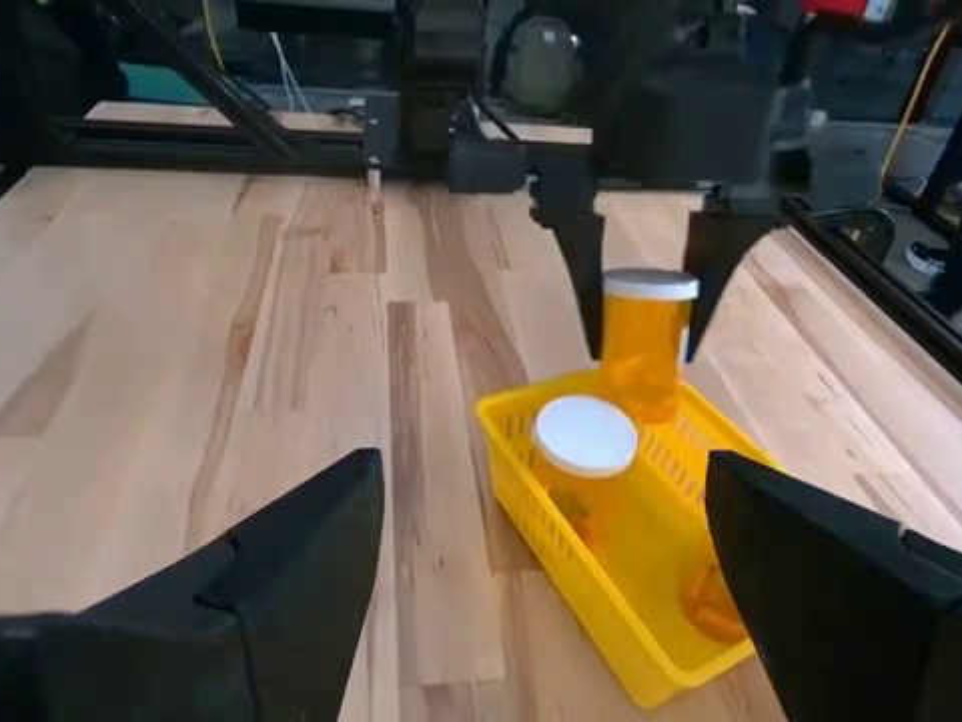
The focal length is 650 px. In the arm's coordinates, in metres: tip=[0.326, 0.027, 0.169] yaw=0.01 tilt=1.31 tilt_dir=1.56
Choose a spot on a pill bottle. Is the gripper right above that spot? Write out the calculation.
Pill bottle: pixel (648, 341)
Where the gripper would land: below the picture
Gap right in the picture ≈ 0.065 m
Gap up in the picture ≈ 0.167 m
Picture right, in the arm's axes = (cos(yaw), sin(yaw)) = (cos(0.01), sin(0.01)) = (1.000, 0.010)
Picture up, in the arm's axes = (-sin(yaw), cos(yaw)) = (-0.010, 1.000)
Move = gap right · picture right + gap up · picture up = 0.065 · (1.000, 0.010) + 0.167 · (-0.010, 1.000) = (0.063, 0.168) m
Target = tip + move = (0.326, 0.027) + (0.063, 0.168) = (0.389, 0.195) m
Distance to move = √(0.063² + 0.168²) = 0.179 m
Lined up (within 0.02 m)? 0.179 ≥ 0.02, so no
